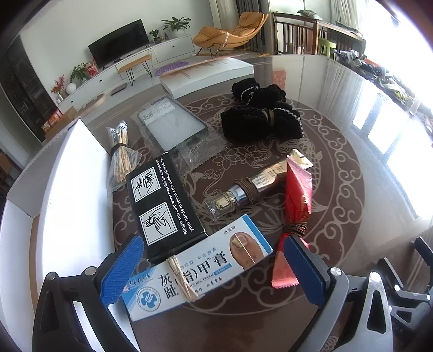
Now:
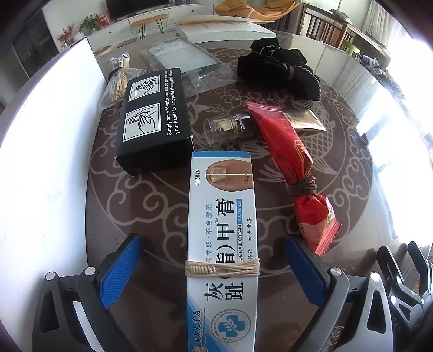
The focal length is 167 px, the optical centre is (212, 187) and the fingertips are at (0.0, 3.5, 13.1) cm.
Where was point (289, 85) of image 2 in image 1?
[272, 131]
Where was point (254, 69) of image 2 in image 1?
[237, 128]
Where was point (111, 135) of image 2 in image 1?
[127, 210]
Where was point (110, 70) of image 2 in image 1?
[111, 145]
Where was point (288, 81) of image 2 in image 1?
[271, 127]
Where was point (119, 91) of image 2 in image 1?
[122, 173]
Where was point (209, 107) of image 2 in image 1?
[204, 173]
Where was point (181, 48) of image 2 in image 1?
[168, 111]
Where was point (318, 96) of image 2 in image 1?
[301, 134]
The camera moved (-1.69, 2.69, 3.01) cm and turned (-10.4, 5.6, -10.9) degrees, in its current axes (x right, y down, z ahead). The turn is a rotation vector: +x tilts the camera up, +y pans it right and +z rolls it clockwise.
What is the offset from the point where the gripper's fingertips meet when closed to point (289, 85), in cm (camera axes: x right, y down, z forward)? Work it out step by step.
In image 1: (272, 131)
Lens distortion: too large to triangulate
Estimated depth ~ 14.5 cm
Right of the camera ~ 8.5 cm
Down from the camera ~ -11.2 cm
From the fingertips = (right, down, depth) - fingertips = (8.5, -11.2, 14.5) - (0.0, 3.5, 13.1) = (8.5, -14.7, 1.4) cm
Would the fingertips close on that exact spot? no
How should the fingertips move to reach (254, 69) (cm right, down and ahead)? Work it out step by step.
In image 1: (237, 128)
Lens distortion: too large to triangulate
Estimated depth ~ 14.2 cm
Right of the camera ~ 4.5 cm
Down from the camera ~ -12.6 cm
From the fingertips = (right, down, depth) - fingertips = (4.5, -12.6, 14.2) - (0.0, 3.5, 13.1) = (4.5, -16.1, 1.1) cm
Would the fingertips close on that exact spot? no
